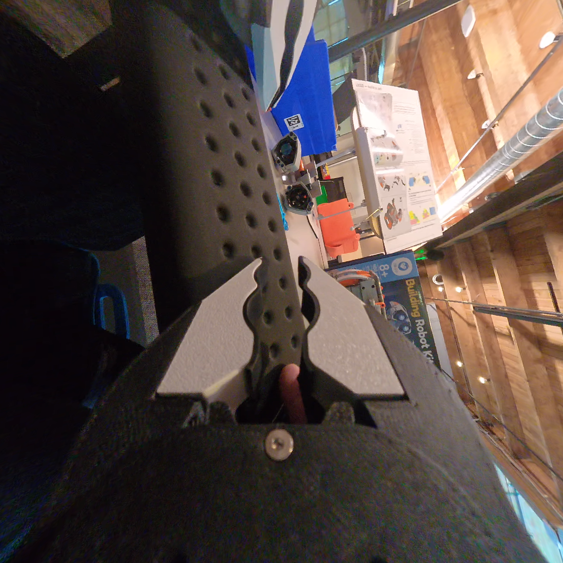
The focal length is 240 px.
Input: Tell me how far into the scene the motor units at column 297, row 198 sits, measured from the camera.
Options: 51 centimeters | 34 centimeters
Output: 34 centimeters
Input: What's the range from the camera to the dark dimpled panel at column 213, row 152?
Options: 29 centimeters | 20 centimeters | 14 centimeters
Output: 14 centimeters
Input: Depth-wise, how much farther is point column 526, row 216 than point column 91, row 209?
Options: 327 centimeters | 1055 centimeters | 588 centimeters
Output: 327 centimeters
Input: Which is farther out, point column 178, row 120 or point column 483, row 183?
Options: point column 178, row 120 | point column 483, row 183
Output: point column 483, row 183
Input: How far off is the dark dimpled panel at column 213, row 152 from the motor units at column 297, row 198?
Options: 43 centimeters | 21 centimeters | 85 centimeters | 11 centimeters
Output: 21 centimeters
